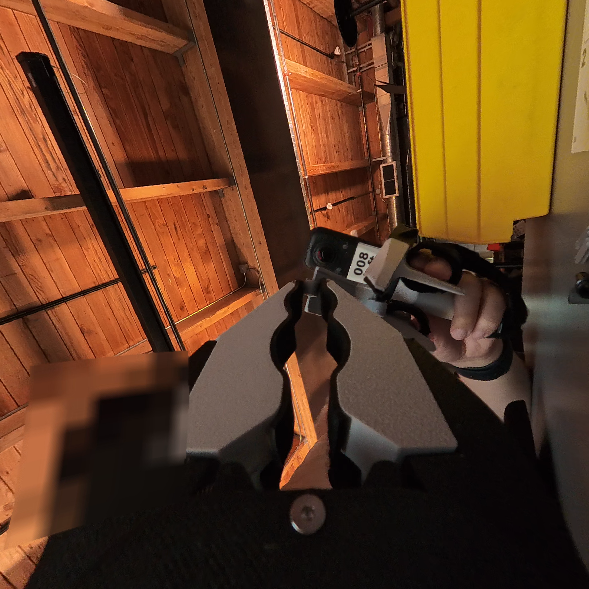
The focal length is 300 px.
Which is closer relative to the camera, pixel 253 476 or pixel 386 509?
pixel 386 509

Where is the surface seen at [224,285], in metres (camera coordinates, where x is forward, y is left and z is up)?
(3.615, 0.818, 0.092)

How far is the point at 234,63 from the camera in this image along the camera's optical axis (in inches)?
111.77

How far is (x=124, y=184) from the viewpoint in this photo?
2.697m

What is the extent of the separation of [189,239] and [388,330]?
3365mm

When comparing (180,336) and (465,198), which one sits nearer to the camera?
(465,198)

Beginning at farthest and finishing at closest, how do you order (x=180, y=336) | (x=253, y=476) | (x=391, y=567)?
(x=180, y=336)
(x=253, y=476)
(x=391, y=567)

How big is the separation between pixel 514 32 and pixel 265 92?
3.064 metres

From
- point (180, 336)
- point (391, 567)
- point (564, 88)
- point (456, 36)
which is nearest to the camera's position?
point (391, 567)

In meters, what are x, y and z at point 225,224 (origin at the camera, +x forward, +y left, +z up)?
(3.611, 0.801, 0.810)

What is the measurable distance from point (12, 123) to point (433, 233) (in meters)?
2.901

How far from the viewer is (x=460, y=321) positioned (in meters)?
0.217

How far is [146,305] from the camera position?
2395 millimetres

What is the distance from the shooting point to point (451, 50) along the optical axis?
227mm

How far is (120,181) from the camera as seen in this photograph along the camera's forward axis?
2.673 m

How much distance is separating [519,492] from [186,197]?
3492 mm

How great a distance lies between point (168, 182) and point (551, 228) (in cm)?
329.7

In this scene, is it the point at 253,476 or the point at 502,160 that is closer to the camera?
the point at 253,476

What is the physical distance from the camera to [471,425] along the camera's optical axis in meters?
0.065

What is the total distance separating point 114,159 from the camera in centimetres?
263.8

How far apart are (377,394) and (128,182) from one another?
317.3 cm

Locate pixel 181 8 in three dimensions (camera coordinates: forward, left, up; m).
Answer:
(2.906, 1.015, 2.593)

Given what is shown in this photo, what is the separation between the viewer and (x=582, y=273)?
0.128 m
